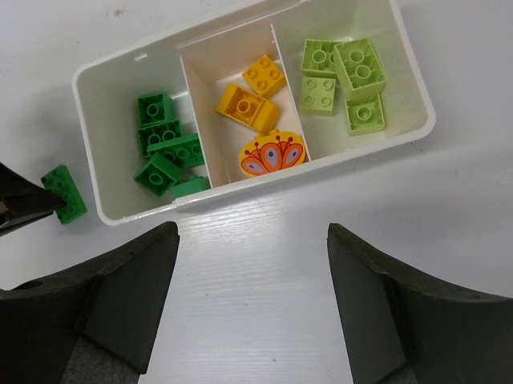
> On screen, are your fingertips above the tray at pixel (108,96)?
No.
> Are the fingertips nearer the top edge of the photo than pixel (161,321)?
Yes.
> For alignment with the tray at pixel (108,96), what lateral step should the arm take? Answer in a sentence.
The side offset from the fingertips to the tray at pixel (108,96) works out to 5.7in to the left.
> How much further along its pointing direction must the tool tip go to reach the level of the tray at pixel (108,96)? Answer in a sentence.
Counting only the direction the gripper points, the tray at pixel (108,96) is ahead of the jaw tips by 7.1in.
